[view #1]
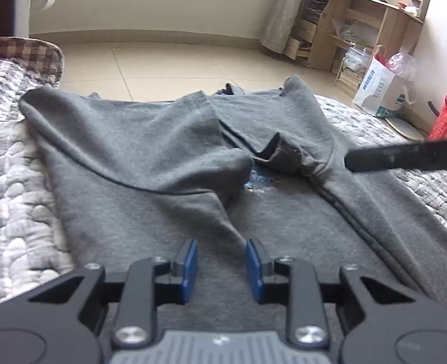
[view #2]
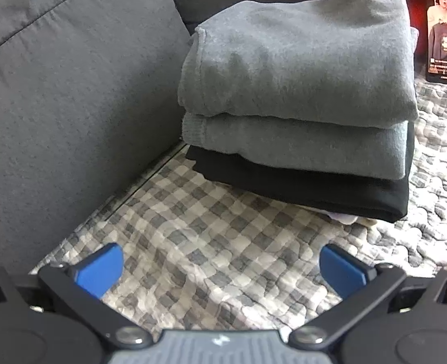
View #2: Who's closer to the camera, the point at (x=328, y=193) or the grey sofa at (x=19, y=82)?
That's the point at (x=328, y=193).
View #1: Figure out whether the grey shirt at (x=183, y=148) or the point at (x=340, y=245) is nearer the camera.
I'd say the point at (x=340, y=245).
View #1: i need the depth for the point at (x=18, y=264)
Roughly 13.6 centimetres from the viewpoint.
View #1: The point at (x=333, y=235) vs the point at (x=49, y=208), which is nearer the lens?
The point at (x=49, y=208) is nearer the lens.
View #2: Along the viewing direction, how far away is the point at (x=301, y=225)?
I'd estimate 28.0 centimetres.
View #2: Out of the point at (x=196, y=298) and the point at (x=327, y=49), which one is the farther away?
Farther: the point at (x=196, y=298)
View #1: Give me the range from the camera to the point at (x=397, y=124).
167.9 centimetres from the camera.
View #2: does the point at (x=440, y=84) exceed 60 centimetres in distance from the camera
no
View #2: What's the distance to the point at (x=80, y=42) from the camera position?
31.1 centimetres from the camera.
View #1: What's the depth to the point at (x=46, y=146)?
Somewhere near 20.2 centimetres.
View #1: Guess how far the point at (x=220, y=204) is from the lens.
I'd estimate 19.2 centimetres.
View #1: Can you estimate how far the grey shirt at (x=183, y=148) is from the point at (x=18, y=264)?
Somewhere around 14.9 centimetres.
